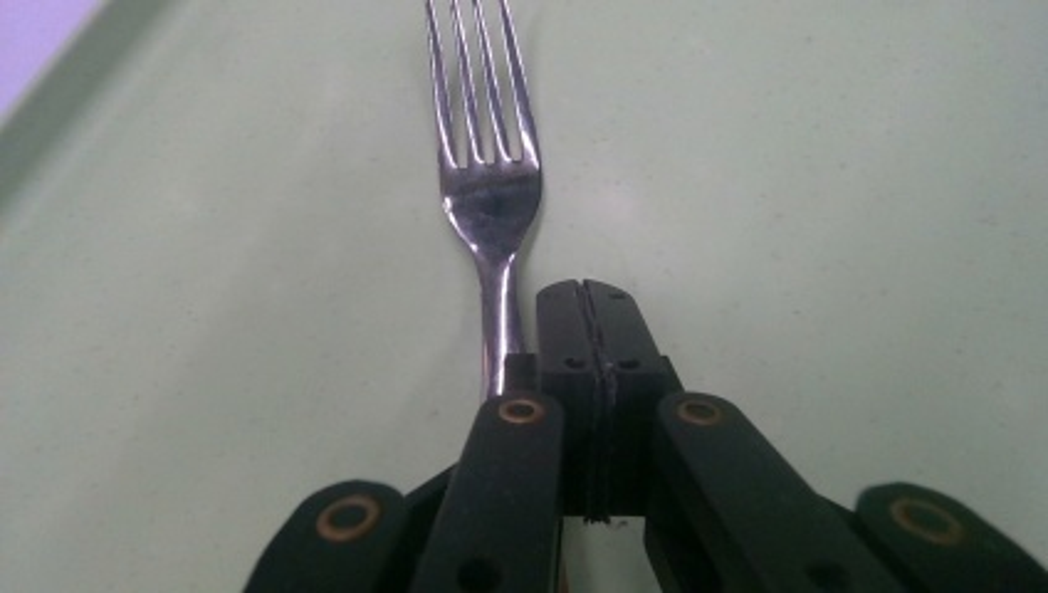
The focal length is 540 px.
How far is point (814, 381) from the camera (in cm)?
11.0
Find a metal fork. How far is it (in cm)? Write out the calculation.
Location: (490, 176)
Endpoints: (444, 200), (540, 192)
Apparent size = √((540 - 444)² + (200 - 192)²) = 96 px
Real size ≈ 2.3 cm
Distance from the camera = focal length × real size / apparent size = 540 × 2.3 / 96 = 12.9 cm
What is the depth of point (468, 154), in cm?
13.0
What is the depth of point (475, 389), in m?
0.115
